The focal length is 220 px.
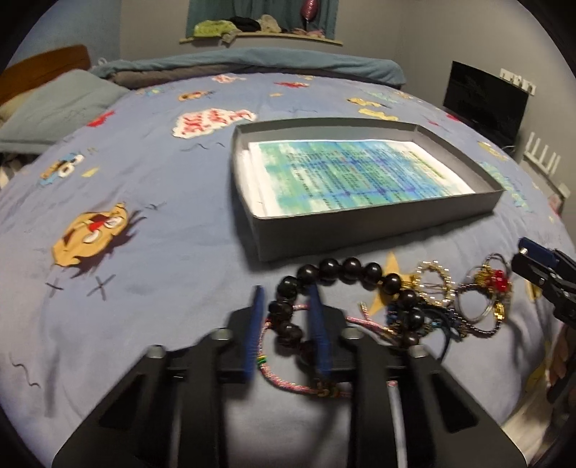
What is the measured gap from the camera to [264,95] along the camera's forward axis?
0.499 m

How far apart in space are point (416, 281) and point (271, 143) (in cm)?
22.6

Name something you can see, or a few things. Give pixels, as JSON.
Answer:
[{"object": "black bead bracelet", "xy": [355, 268]}, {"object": "pink woven cord", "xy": [288, 385]}]

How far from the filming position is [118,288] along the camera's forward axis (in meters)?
0.109

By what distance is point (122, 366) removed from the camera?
0.080m

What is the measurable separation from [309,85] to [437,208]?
0.739 m

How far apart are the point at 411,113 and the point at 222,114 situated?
534 millimetres

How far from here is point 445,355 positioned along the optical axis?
10.6cm

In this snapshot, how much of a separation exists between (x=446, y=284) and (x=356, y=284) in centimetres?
7.8

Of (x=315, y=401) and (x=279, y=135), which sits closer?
(x=315, y=401)

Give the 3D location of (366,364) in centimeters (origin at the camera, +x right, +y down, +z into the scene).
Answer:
(2.5, 4.0, 5.8)

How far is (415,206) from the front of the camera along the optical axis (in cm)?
13.6

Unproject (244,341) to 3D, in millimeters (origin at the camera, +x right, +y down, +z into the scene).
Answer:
(-16, 38, 74)

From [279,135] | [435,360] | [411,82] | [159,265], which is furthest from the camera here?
[411,82]

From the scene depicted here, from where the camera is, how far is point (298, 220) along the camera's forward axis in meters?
0.119

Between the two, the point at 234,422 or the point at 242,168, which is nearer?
the point at 234,422

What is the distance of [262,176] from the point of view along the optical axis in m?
0.214

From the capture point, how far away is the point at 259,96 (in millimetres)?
485
